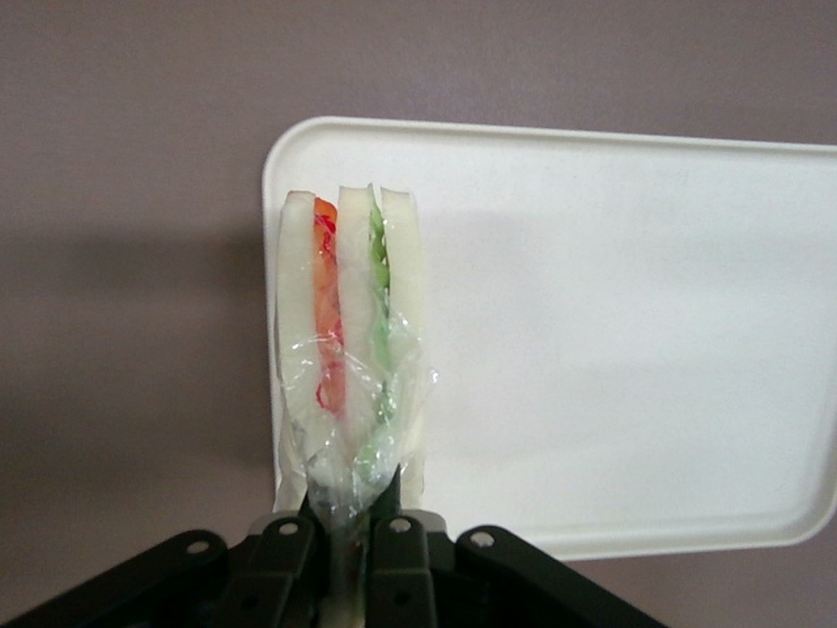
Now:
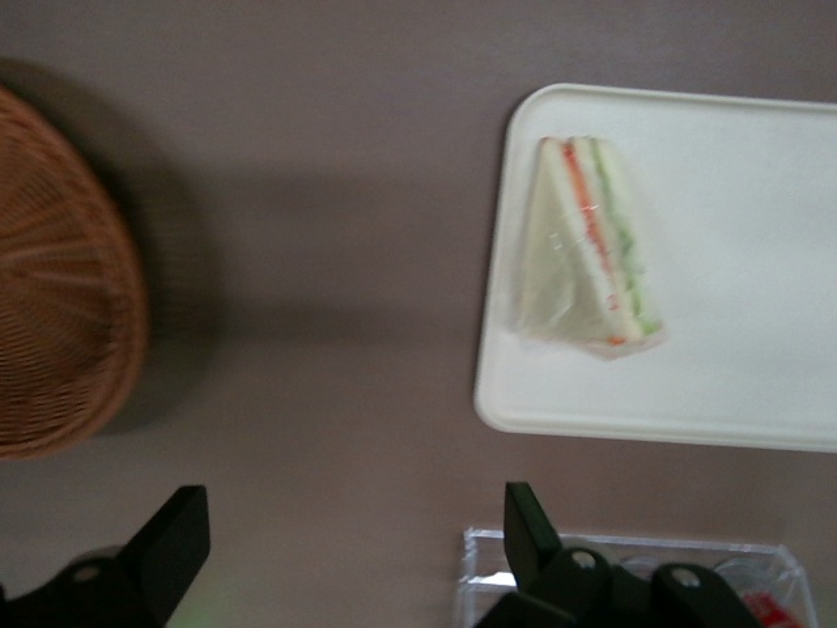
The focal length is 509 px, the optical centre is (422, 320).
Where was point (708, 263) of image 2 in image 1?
[554, 334]
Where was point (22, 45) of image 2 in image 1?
out of view
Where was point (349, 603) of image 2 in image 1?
out of view
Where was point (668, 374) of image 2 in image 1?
[528, 475]
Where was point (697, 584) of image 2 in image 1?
on the gripper
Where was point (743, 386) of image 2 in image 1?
[620, 480]
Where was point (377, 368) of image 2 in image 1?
[136, 503]
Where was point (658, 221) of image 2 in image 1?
[484, 286]
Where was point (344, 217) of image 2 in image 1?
[56, 303]
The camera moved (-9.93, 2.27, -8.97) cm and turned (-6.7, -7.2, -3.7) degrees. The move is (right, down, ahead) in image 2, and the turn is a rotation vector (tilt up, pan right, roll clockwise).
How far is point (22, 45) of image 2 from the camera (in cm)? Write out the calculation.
Same point in image 1: out of view, so can't triangulate
Depth by eye: about 33.3 cm
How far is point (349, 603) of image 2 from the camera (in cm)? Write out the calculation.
Same point in image 1: out of view, so can't triangulate
Depth by eye: about 52.0 cm
